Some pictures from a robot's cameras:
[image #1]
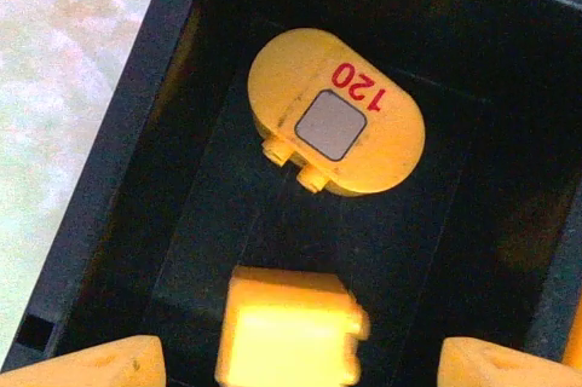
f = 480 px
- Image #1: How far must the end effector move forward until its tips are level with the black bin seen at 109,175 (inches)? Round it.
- around 1 inch
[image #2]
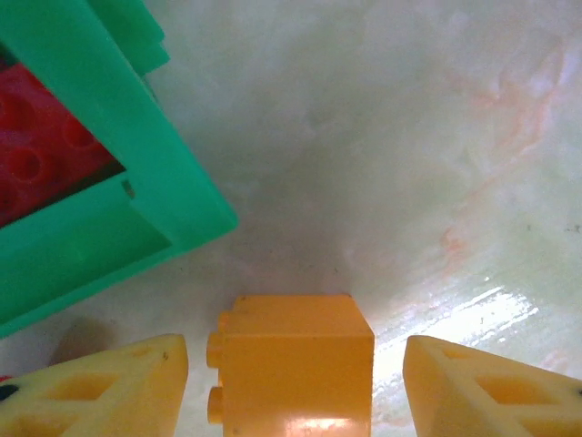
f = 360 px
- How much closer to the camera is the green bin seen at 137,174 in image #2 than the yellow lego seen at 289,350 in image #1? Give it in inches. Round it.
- 3 inches
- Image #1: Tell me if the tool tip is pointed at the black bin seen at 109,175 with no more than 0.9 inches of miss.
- no
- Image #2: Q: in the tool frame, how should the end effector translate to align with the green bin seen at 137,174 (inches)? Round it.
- left 1 inch and up 2 inches
